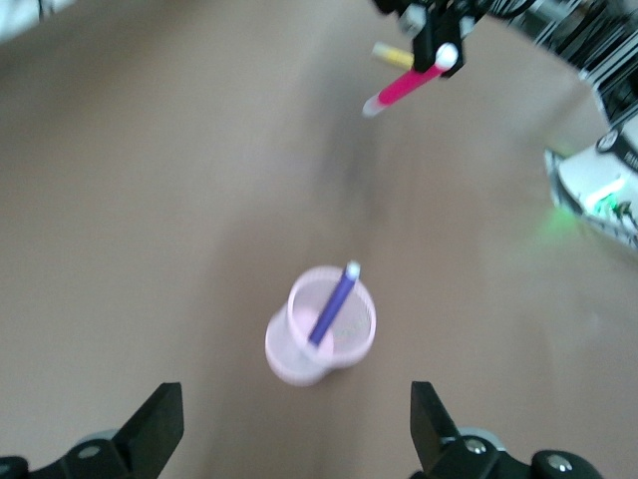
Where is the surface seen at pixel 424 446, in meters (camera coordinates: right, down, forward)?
(0.035, 0.069, 0.130)

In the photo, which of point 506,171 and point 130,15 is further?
point 506,171

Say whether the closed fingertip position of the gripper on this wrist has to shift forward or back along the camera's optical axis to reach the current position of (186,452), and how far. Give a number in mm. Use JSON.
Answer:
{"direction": "forward", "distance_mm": 175}

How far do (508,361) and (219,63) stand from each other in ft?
1.998

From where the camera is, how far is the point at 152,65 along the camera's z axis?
0.544 meters

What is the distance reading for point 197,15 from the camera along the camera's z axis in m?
0.635

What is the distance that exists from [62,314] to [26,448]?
0.110 meters

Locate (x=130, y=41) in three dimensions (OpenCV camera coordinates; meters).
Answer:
(-0.276, -0.291, 0.550)

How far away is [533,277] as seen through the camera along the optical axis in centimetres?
62.6

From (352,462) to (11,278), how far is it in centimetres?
37.1

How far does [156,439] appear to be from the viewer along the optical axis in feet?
0.416

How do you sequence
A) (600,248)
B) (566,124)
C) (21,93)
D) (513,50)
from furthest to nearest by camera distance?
(513,50) → (566,124) → (600,248) → (21,93)

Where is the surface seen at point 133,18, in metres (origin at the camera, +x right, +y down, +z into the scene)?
(-0.284, -0.339, 0.576)

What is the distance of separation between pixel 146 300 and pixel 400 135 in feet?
1.626

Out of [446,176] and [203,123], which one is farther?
[446,176]

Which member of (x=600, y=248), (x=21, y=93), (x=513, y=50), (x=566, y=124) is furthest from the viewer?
(x=513, y=50)

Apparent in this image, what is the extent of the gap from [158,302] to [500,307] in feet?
1.526

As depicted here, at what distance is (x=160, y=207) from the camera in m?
0.444

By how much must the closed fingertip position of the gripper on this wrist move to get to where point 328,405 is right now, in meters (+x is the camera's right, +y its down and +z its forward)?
(0.017, 0.109, 0.243)

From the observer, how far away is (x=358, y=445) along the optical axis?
1.301 feet

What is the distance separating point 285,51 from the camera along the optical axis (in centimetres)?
67.5

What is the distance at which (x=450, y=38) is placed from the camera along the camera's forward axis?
0.355m

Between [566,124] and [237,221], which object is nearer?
[237,221]

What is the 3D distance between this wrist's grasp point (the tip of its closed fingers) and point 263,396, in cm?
24.6

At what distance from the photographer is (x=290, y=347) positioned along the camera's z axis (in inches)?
14.01

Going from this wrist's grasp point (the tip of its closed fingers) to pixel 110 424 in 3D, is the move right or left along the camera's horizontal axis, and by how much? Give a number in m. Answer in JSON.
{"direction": "left", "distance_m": 0.172}

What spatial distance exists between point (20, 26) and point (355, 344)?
0.568m
